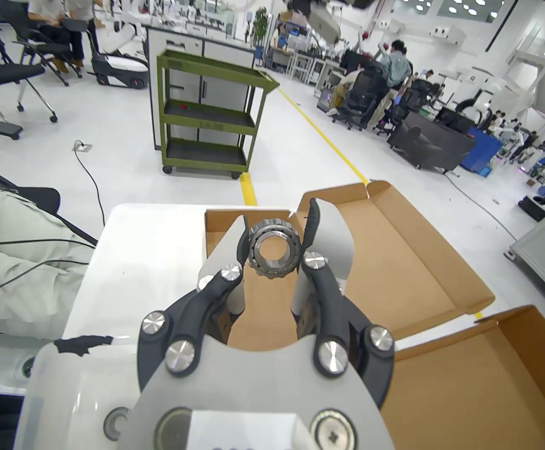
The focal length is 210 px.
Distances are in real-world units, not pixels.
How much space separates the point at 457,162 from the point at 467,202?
1.999 feet

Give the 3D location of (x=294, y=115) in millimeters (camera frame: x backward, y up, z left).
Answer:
(-3097, 1573, -422)

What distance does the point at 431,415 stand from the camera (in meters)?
0.219

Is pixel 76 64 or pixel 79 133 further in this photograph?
pixel 76 64

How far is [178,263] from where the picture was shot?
422 millimetres

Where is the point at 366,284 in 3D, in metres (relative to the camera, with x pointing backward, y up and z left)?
(-0.375, -0.126, -0.187)

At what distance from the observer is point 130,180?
1367mm

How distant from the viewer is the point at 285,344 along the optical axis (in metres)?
0.352

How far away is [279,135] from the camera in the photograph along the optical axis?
2421mm

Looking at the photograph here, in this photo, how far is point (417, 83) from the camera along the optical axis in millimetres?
2818

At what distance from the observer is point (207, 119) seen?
1.311 metres

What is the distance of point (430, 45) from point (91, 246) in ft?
23.455

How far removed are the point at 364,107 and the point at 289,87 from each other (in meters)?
1.961

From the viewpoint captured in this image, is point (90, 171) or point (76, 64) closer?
point (90, 171)

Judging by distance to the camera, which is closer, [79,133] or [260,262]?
[260,262]

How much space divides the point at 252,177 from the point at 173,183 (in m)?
0.610

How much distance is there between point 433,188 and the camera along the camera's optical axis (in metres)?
2.528

